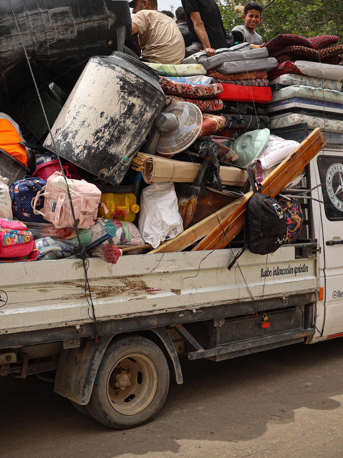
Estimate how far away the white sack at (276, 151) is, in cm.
436.7
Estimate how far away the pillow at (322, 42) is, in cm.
523.8
